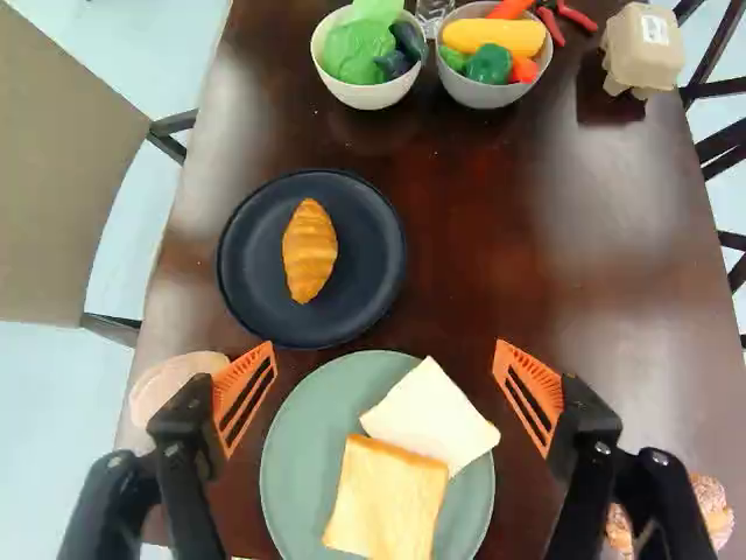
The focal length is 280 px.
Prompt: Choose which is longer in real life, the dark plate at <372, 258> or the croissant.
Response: the dark plate

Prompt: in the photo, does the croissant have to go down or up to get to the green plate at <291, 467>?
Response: down

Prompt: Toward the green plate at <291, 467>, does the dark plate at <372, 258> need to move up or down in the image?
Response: down

